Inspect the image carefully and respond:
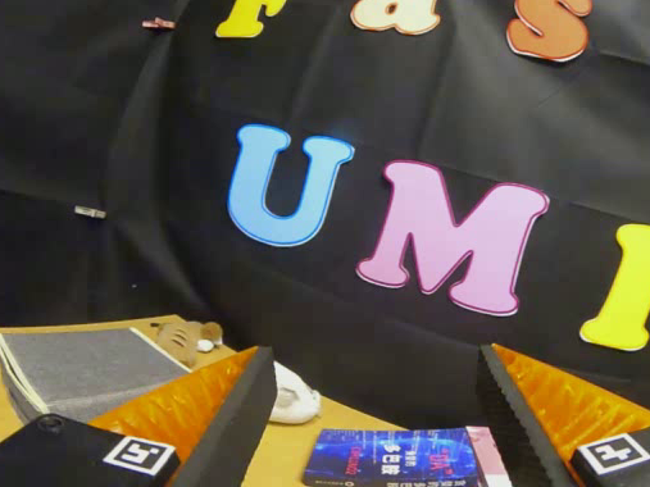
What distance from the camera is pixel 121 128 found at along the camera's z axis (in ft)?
3.920

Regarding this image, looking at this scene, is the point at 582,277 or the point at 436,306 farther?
the point at 436,306

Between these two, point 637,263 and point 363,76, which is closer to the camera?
point 637,263

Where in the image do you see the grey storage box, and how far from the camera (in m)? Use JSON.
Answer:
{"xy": [86, 369], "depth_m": 0.499}

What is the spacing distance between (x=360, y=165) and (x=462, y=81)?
315mm

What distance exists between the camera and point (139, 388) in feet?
1.610

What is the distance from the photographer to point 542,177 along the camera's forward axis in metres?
0.754

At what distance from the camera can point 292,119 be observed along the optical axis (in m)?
0.993

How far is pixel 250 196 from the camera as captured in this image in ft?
3.416

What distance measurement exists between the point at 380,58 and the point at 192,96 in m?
0.584

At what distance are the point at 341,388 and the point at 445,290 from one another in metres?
0.367

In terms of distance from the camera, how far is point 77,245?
1.156 meters

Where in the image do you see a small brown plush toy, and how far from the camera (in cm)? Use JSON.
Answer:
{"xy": [190, 336], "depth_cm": 93.7}

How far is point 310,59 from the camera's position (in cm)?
97.5

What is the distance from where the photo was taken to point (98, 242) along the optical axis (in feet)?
3.979

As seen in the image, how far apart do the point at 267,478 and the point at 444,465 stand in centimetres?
26.8

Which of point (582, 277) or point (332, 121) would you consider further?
point (332, 121)

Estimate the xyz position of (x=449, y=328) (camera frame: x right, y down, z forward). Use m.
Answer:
(0.253, 0.211, 0.841)

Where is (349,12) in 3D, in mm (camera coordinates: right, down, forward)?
(45, -680, 931)
